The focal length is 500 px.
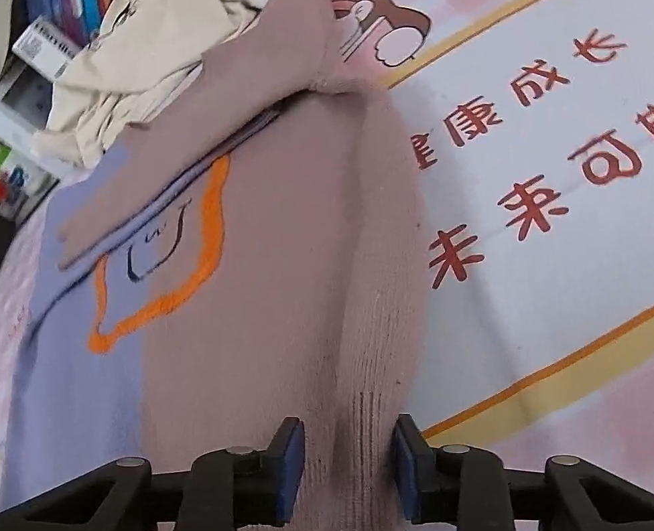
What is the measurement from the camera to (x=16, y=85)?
1.989 feet

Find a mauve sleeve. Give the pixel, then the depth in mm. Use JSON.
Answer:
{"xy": [224, 132], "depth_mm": 322}

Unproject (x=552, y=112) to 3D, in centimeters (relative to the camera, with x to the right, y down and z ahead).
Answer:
(9.6, -6.8, 19.3)

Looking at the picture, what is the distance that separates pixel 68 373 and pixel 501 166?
1.014 feet

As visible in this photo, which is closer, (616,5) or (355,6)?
(616,5)

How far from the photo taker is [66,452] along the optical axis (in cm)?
27.5

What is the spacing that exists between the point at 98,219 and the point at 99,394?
167 mm

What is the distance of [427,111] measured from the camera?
241 mm

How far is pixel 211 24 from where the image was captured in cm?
48.4

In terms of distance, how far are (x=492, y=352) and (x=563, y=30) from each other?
173 mm

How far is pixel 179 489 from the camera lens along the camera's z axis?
0.271 feet

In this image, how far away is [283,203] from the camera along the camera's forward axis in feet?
0.847

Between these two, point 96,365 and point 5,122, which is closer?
point 96,365

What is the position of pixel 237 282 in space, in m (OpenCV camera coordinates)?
(-0.045, 0.008, 0.248)

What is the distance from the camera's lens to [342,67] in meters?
0.297

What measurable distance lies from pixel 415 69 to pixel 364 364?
0.617 ft

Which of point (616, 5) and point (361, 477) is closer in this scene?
point (361, 477)

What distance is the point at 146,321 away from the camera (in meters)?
0.281
